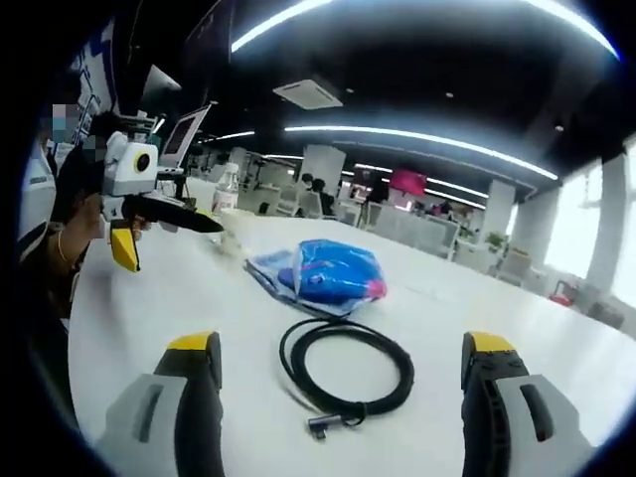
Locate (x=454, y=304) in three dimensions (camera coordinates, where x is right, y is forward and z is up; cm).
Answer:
(35.0, 53.5, -18.6)

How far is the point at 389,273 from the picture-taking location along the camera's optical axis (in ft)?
2.142

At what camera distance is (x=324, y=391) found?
0.158 m

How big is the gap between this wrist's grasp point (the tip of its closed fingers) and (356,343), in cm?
15.9

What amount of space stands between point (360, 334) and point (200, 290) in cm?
23.6

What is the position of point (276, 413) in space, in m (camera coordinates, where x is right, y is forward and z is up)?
(-0.050, 0.126, -0.143)

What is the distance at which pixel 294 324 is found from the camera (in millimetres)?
264

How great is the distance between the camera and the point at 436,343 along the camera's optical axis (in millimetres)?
307

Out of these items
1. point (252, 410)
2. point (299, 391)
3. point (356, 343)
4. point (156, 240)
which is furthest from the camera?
point (156, 240)

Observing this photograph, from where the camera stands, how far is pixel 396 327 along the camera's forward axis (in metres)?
0.333

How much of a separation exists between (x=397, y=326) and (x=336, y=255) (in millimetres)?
166

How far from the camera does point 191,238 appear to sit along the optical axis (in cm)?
40.2

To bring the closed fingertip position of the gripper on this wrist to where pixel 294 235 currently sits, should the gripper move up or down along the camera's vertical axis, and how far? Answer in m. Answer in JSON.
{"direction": "up", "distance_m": 0.081}

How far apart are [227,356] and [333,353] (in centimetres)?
12.4

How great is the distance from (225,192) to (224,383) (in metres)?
0.379

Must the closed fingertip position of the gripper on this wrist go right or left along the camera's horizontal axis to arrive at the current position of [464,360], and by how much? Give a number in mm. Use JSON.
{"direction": "right", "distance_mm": 54}

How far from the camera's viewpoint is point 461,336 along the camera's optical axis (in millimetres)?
347

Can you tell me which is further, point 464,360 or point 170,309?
point 170,309

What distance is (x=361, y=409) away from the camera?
142 mm

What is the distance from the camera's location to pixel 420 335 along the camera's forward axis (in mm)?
324

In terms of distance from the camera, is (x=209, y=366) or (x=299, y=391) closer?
(x=209, y=366)

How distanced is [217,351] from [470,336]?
13.9 cm

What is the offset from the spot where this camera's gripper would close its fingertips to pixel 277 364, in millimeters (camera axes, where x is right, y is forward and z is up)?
(-72, 58, -71)

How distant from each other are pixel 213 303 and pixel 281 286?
0.393ft

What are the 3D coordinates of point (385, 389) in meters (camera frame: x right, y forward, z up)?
(0.054, 0.187, -0.163)

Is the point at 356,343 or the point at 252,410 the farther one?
the point at 356,343

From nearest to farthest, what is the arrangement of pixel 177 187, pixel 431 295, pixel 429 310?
pixel 429 310 → pixel 431 295 → pixel 177 187
